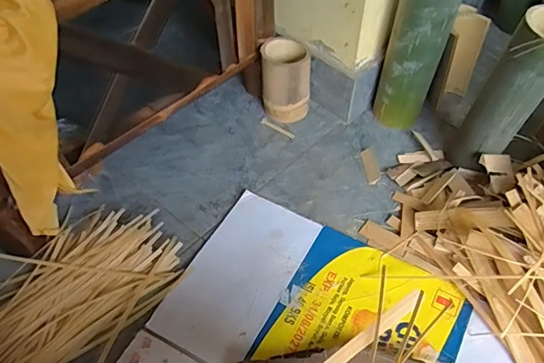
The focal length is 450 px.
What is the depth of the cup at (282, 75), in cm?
82.4
